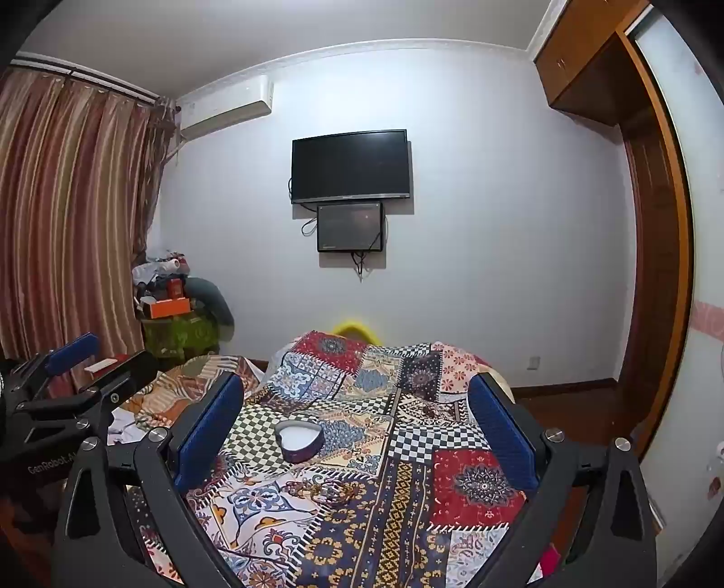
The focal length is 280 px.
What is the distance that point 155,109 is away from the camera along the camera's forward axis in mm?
1565

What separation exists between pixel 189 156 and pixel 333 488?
2.484m

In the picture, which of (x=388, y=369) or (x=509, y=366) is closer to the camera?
(x=388, y=369)

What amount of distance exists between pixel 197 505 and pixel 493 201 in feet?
6.041

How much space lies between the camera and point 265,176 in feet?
5.668

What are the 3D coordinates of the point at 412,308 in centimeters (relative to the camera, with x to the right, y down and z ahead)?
(36.5, 5.4, 168.4)

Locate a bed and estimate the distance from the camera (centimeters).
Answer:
[407,520], 28.8 centimeters

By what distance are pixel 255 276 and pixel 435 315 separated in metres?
1.214

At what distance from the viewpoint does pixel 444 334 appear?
5.476 ft

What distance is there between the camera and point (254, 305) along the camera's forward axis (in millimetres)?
1893

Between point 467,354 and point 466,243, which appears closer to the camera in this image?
point 467,354

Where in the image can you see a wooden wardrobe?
(652, 226)

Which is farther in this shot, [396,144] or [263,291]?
[263,291]

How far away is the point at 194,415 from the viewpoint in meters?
0.077

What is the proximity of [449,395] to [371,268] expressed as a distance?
3.407 feet

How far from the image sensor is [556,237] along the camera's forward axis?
1410 mm

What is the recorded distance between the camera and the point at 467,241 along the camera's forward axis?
5.073ft

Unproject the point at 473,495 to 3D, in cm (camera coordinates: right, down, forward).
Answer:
(19.2, 31.3, 33.7)

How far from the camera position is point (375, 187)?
153.4 centimetres
